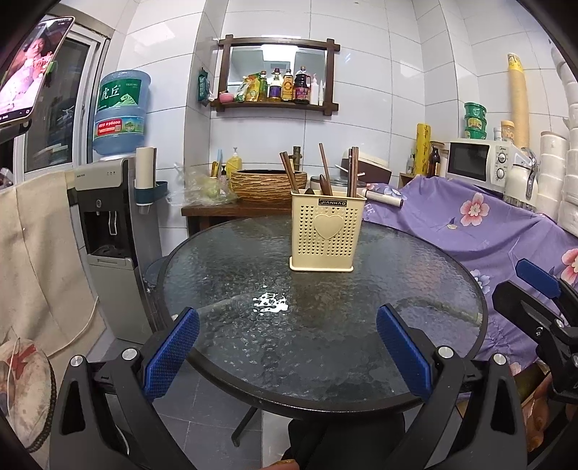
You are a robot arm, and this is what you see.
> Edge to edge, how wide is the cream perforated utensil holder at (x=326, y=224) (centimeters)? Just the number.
13.2
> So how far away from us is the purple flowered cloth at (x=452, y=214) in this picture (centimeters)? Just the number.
82.5
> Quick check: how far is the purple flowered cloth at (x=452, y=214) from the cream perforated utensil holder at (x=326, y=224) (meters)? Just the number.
0.817
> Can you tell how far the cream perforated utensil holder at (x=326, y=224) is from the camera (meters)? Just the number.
0.410
